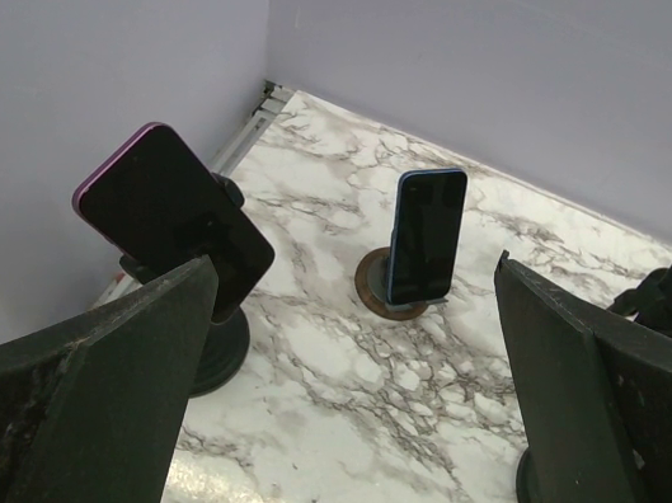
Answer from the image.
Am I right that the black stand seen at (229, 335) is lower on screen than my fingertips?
Yes.
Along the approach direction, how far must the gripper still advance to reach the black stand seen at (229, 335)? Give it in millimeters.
I'd say 136mm.
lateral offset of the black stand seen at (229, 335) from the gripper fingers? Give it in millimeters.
From here, 137mm left.
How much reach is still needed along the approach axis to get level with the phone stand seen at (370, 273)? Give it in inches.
Roughly 8.9in ahead of the tips.
